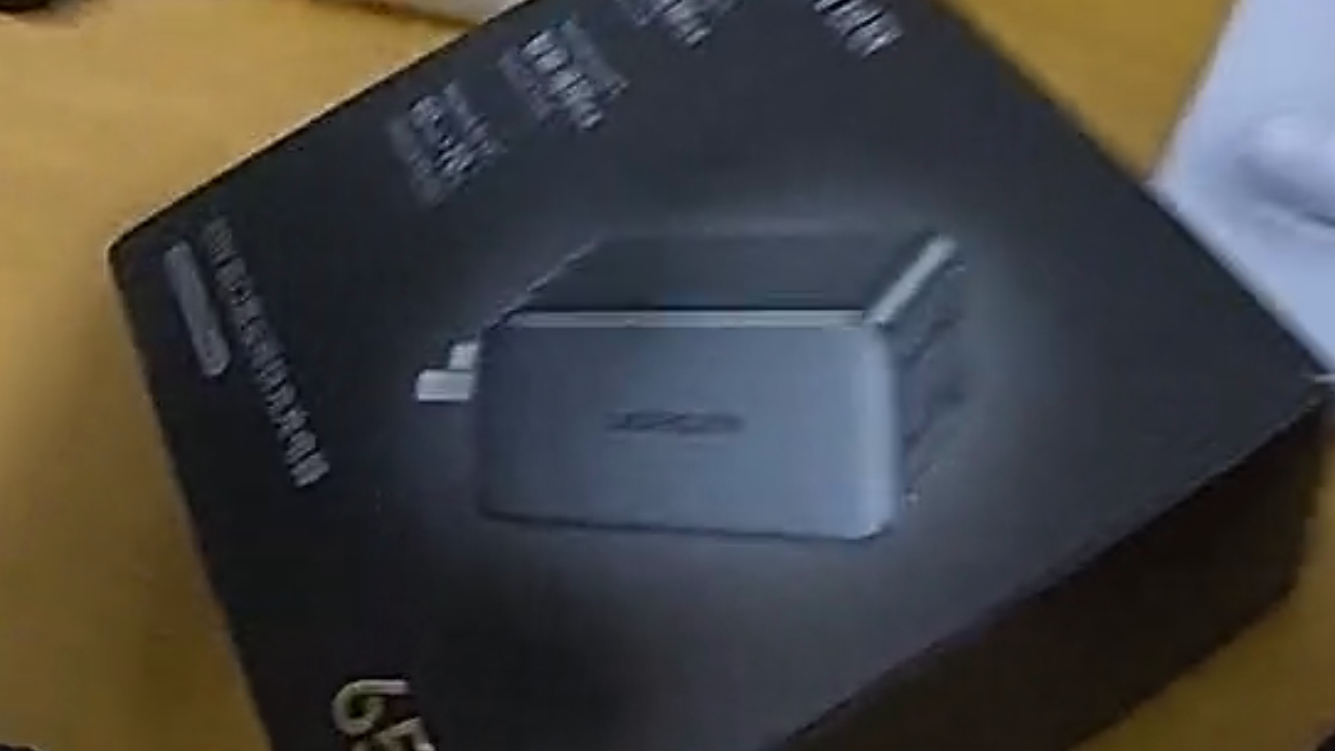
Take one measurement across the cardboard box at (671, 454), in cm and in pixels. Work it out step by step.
Real span ≈ 9.5 cm
Edges: (254, 701), (1134, 181)
Span in pixels = sqrt((1134 - 254)^2 + (701 - 181)^2) = 1022 px
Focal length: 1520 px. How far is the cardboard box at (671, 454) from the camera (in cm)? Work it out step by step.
Depth = focal length * real span / span in pixels = 1520 * 9.5 / 1022 = 14.1 cm
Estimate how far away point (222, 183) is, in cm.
17.2
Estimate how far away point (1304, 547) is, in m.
0.146
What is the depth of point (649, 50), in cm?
16.7
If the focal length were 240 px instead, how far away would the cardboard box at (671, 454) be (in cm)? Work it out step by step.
Depth = focal length * real span / span in pixels = 240 * 9.5 / 1022 = 2.2 cm
